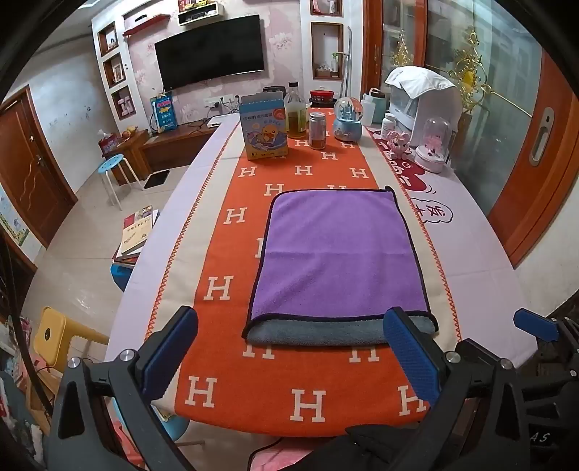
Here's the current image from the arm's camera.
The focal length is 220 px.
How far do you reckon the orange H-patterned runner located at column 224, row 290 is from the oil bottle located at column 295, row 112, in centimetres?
Roughly 58.6 cm in a straight line.
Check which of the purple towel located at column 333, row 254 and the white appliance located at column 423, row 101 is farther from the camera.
The white appliance sits farther back.
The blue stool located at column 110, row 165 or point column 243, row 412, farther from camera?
The farther one is the blue stool located at column 110, row 165.
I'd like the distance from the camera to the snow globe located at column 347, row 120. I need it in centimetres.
63.0 cm from the camera.
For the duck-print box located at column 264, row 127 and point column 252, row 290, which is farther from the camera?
I think the duck-print box located at column 264, row 127.
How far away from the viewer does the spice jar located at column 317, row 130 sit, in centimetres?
Its depth is about 59.8 cm.
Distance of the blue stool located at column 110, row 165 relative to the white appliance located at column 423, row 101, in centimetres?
It comes to 233.1 cm.
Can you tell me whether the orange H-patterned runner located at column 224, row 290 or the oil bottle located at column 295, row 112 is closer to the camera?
It looks like the orange H-patterned runner is nearer.
